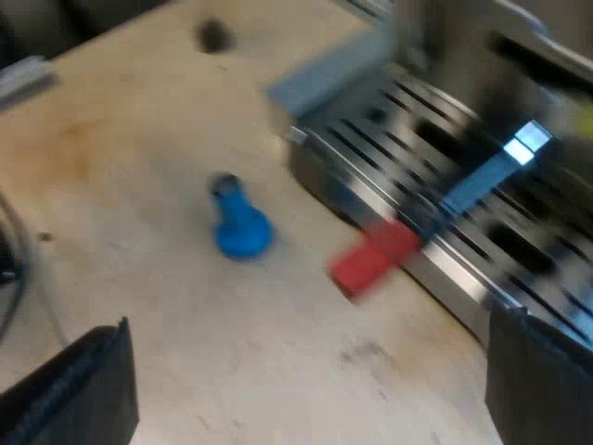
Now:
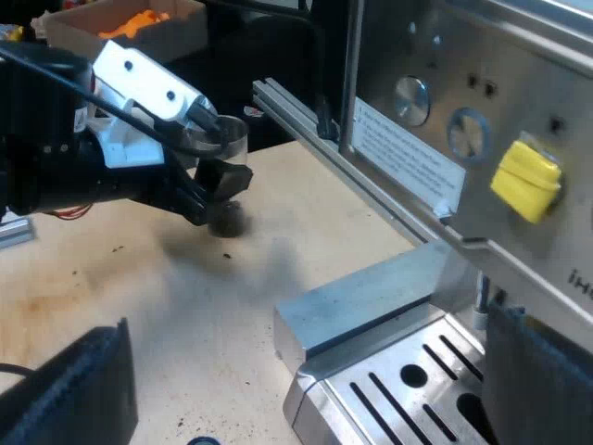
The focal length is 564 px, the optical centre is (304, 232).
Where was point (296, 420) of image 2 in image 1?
[293, 167]
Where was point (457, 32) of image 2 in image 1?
out of view
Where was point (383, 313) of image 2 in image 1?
[351, 78]
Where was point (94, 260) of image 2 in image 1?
[111, 90]
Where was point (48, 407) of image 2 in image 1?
on the gripper
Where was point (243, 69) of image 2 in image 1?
out of view
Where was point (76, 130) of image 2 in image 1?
out of view
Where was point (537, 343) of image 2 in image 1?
on the gripper
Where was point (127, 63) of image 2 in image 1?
out of view
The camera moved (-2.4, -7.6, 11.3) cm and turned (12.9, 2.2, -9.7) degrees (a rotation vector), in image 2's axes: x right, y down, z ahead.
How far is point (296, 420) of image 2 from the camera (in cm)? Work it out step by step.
In image 1: (293, 167)
Lens distortion: small
Corrected for the turn = (293, 167) rotated by (-12.9, -2.2, 9.7) degrees = (272, 291)
Shift in y = 291 − 420 = -129 px
Pixels from centre = 291 − 232 = 59 px
Depth = (focal length × move down − pixels from centre × move ahead) / shift = (564 × (-7.6) − 59 × 11.3) / (-129) = (-4286.4 − 666.7) / (-129) = -4953.1 / (-129) = 38.4 cm
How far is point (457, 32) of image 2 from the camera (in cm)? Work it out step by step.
In image 1: out of view, so can't triangulate
Depth by eye ≈ 18.6 cm
